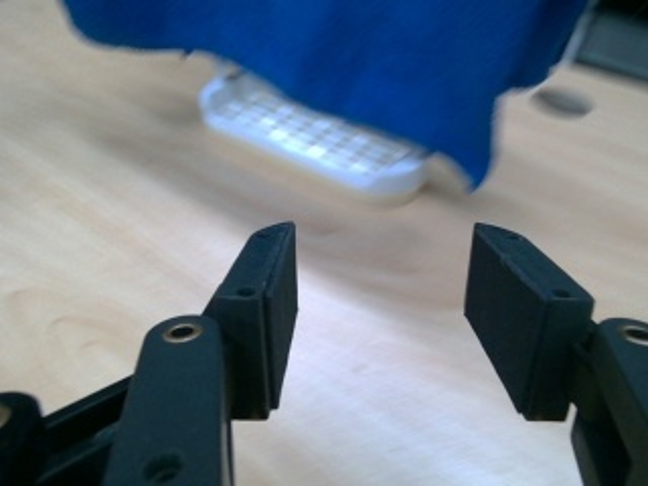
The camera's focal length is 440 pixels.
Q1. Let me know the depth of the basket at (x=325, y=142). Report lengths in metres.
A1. 0.288 metres

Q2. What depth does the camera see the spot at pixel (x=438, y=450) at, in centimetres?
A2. 17.3 centimetres

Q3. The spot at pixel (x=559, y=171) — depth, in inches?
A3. 12.0 inches

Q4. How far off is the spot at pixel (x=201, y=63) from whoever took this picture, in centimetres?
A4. 39.4 centimetres

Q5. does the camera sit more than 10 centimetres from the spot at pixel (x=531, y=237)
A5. yes

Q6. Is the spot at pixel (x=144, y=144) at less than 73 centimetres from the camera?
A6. yes

